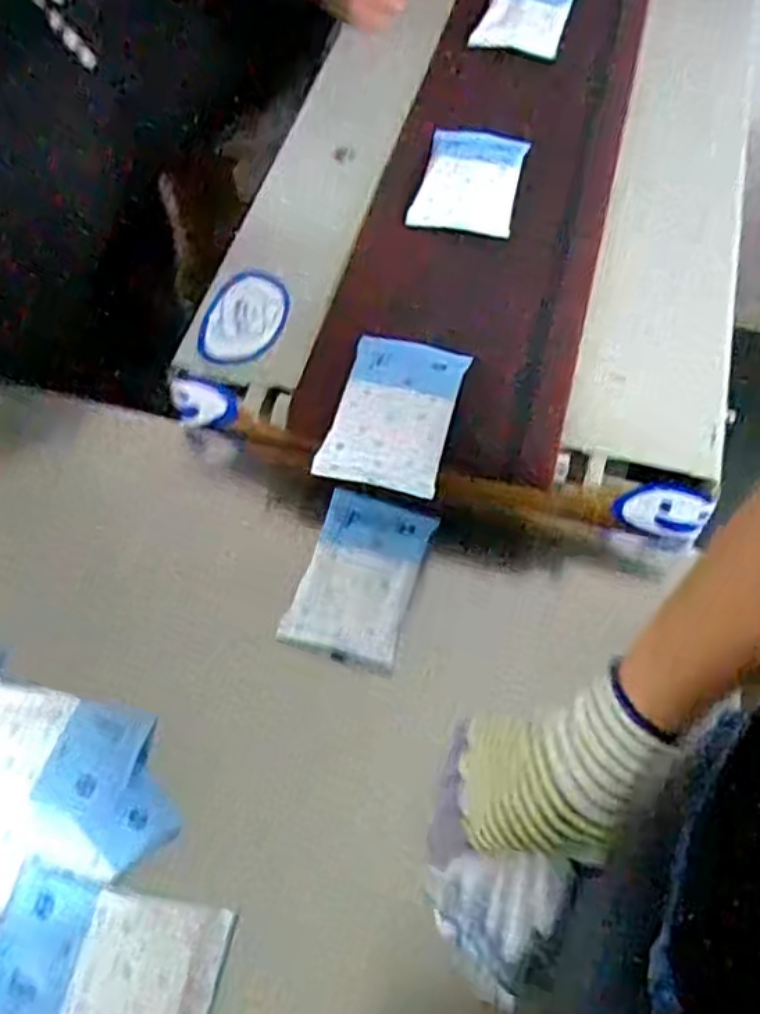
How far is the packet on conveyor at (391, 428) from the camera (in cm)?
63.5
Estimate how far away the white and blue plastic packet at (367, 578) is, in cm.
65.8
